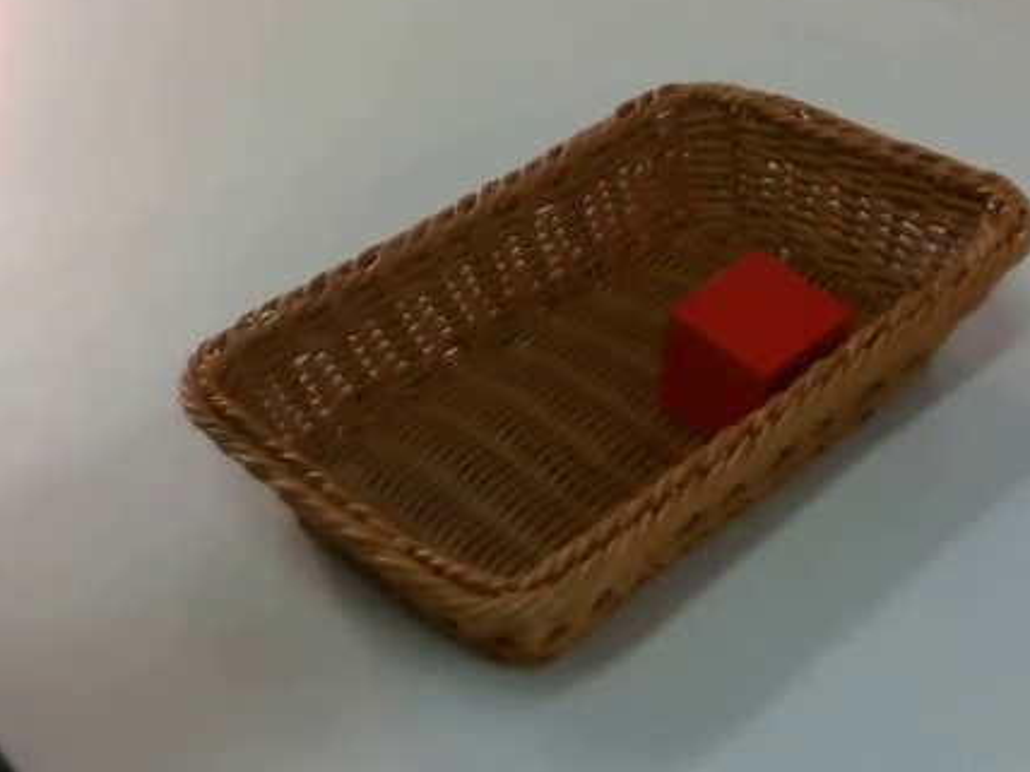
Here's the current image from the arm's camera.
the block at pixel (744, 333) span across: 6.8 cm
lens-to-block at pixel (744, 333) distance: 51.5 cm
